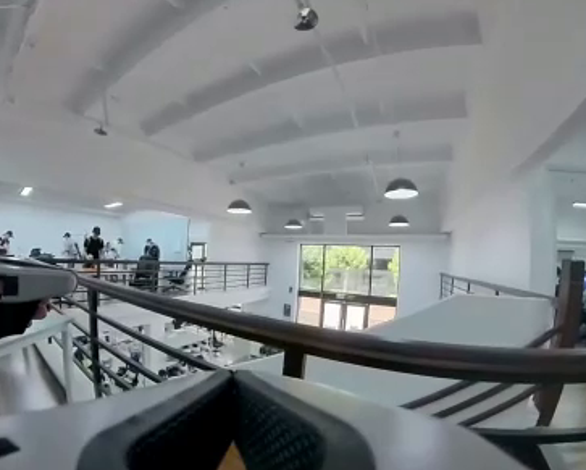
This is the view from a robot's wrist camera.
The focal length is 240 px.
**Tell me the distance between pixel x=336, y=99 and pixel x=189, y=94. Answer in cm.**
239.7 cm

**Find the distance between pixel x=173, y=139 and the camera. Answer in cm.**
479.0 cm

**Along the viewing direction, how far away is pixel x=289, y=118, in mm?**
4411 mm

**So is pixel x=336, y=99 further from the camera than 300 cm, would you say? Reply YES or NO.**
YES

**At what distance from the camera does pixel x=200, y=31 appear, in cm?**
226.6 cm

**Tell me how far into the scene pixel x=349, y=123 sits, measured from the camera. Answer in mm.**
4246 mm

